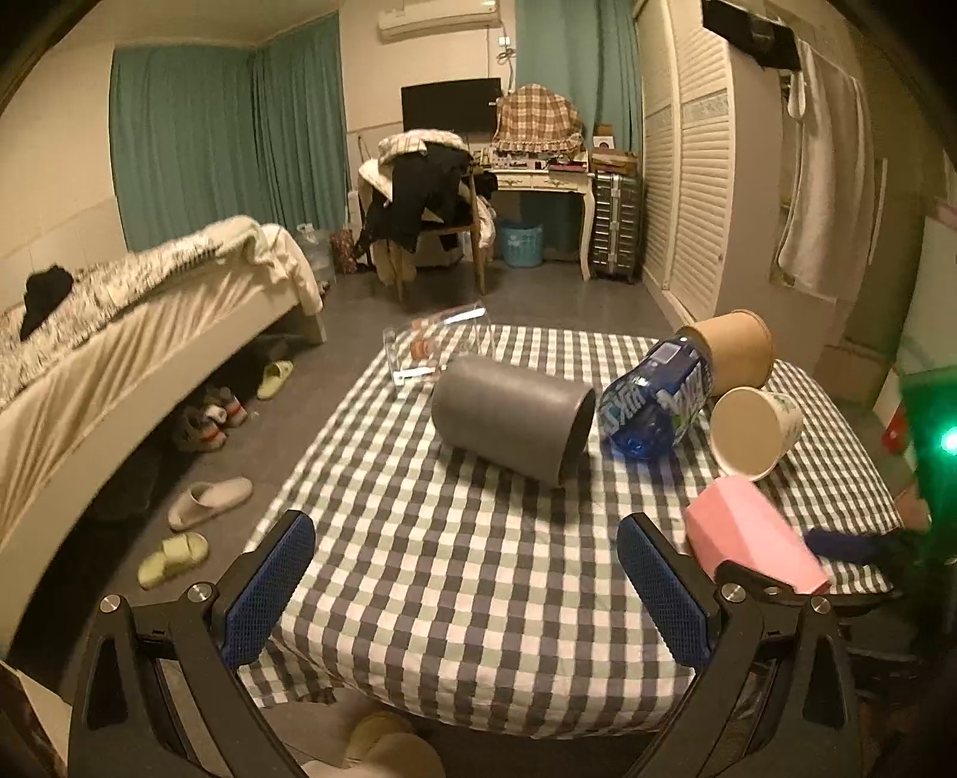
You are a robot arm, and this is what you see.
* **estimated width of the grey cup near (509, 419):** 2.6 in.
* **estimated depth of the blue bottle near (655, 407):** 8.8 in.
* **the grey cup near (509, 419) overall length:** 4.6 in.
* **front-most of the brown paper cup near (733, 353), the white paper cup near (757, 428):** The white paper cup.
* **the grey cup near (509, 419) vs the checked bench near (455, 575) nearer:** The checked bench.
